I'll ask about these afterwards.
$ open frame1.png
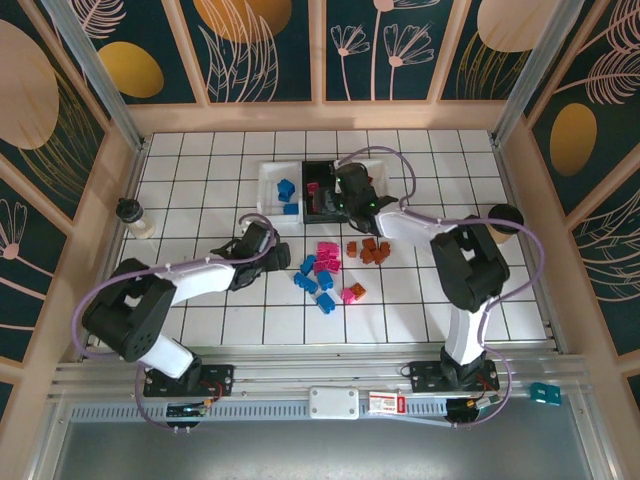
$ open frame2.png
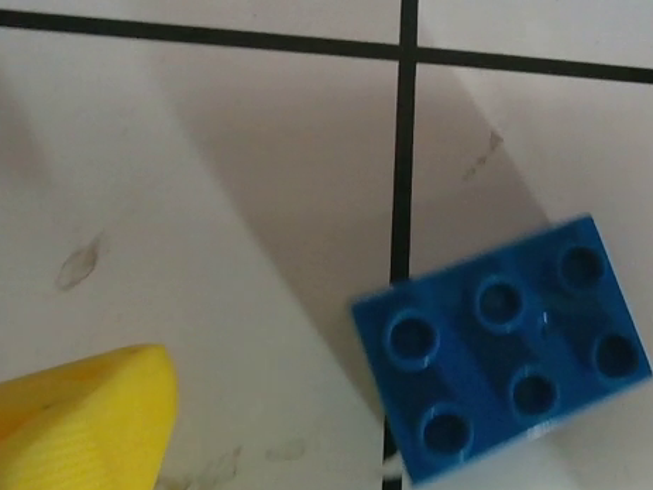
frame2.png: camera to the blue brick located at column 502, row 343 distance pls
About 9.5 cm.
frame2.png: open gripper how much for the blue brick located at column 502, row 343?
About 3.0 cm.
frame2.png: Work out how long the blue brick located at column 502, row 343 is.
About 4.6 cm.
